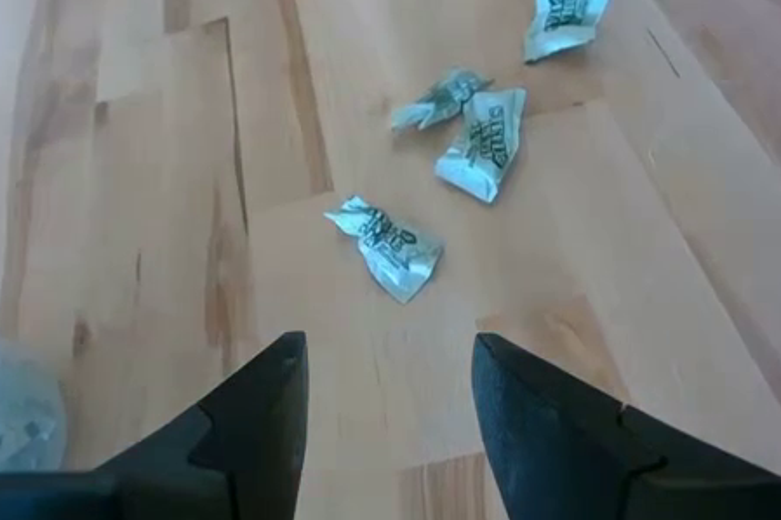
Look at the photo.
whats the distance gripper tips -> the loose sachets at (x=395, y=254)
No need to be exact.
approximately 5 inches
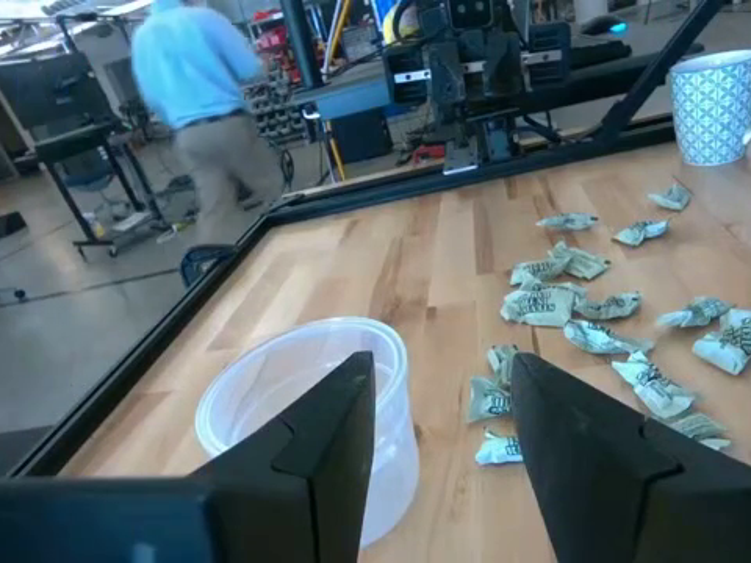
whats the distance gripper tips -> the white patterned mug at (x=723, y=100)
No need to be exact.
approximately 17 inches
